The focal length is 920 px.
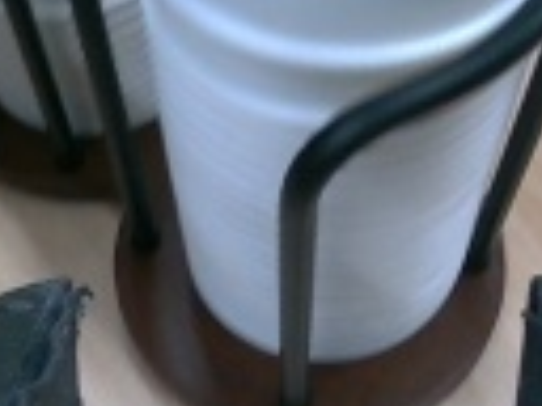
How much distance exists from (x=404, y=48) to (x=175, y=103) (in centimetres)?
5.0

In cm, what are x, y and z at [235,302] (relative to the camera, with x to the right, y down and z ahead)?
(-0.9, 2.5, 22.6)

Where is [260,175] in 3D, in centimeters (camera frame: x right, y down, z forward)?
(-0.2, -0.5, 17.6)

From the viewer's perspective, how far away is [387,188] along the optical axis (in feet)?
0.59

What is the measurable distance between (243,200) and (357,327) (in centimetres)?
5.3

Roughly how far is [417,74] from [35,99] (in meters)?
0.15

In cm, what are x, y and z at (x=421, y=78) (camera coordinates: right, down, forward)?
(2.2, -1.8, 13.8)

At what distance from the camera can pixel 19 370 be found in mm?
79

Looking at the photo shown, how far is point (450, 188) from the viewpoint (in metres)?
0.19

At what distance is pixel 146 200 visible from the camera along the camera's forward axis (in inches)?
9.51

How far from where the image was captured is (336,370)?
234mm

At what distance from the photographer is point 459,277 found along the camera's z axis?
0.25 meters

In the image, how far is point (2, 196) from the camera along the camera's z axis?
28.2cm

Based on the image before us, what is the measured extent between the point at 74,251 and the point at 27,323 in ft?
0.61

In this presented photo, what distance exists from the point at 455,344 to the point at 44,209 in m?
0.13

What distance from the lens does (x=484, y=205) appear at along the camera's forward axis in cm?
22.2

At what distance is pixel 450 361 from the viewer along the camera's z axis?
0.772ft
